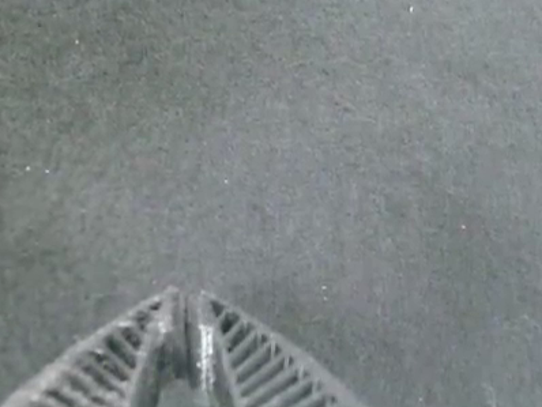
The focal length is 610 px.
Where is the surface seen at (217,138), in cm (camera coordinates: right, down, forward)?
(-1.8, -2.1, 20.1)

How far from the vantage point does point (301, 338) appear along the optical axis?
0.610 feet

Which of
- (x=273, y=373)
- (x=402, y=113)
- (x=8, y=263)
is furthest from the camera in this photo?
(x=402, y=113)

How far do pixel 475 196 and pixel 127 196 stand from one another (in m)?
0.12

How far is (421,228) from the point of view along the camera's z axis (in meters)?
0.21

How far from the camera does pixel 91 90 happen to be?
193 mm

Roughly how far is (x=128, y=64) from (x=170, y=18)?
0.081 ft

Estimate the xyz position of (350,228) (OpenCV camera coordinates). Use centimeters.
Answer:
(2.7, 0.8, 20.5)

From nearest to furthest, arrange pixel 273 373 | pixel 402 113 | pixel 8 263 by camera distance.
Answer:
pixel 273 373, pixel 8 263, pixel 402 113

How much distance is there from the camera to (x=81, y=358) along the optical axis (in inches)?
4.17

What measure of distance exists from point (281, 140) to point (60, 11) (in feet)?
0.27

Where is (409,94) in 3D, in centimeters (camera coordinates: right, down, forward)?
(5.2, -4.1, 23.3)

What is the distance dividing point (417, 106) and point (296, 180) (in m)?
0.06

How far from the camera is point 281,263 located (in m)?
0.19

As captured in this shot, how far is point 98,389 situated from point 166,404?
0.218ft

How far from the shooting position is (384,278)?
20.3cm

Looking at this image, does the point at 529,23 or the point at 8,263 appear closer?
the point at 8,263

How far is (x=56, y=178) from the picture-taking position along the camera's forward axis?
0.588 feet

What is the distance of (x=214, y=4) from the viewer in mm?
220

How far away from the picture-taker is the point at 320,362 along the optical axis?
184mm

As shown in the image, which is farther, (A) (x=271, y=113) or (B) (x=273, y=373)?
(A) (x=271, y=113)

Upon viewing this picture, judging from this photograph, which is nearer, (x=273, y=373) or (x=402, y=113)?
(x=273, y=373)
